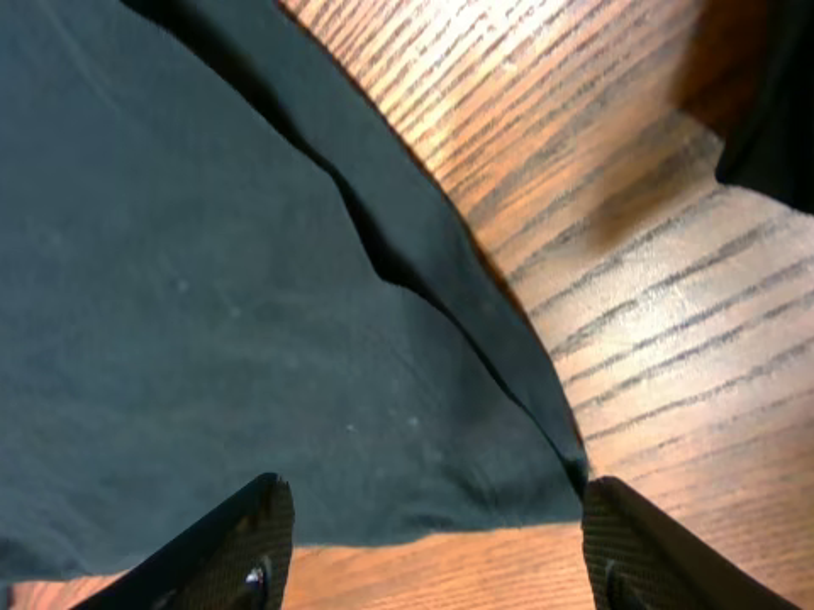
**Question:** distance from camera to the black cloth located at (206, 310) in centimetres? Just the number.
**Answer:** 16.0

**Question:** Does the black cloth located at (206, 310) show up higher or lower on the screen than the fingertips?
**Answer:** Higher

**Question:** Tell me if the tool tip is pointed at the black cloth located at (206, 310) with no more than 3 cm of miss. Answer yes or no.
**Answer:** No

